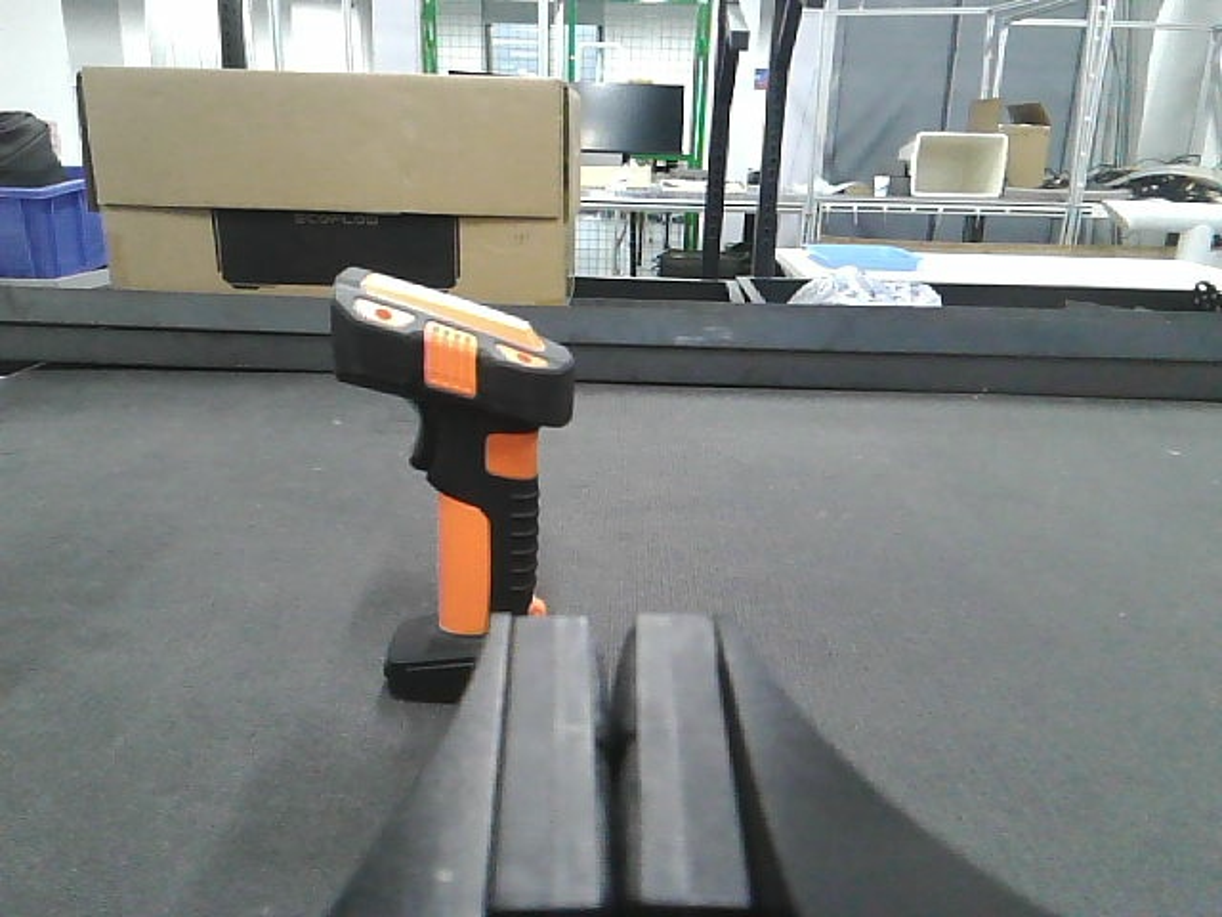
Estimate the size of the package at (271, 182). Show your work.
Actual span ≈ 50.2 cm
Endpoints: (93, 177), (578, 192)
Span in the image = √((578 − 93)² + (192 − 177)²) = 485 px
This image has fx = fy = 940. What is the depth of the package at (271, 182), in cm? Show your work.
Depth = focal length × actual span ÷ span in the image = 940 × 50.2 ÷ 485 = 97.3 cm
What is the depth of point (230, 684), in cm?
43.5
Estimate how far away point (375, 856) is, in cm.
7.9
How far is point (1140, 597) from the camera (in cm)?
53.3
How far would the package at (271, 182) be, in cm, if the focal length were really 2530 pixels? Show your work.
Depth = focal length × actual span ÷ span in the image = 2530 × 50.2 ÷ 485 = 261.9 cm
